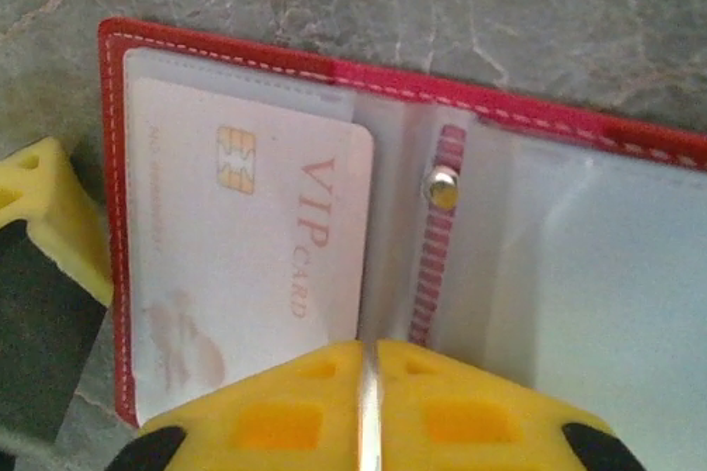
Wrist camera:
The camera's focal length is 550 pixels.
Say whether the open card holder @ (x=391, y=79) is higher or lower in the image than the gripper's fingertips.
In the image, the open card holder @ (x=391, y=79) appears higher than the gripper's fingertips.
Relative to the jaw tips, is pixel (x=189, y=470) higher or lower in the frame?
Pixel (x=189, y=470) is lower in the frame.
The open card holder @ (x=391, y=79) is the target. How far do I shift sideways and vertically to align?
Needs 3 mm to the right and 46 mm up to point at the open card holder.
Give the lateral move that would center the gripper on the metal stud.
I'd say 11 mm to the right.
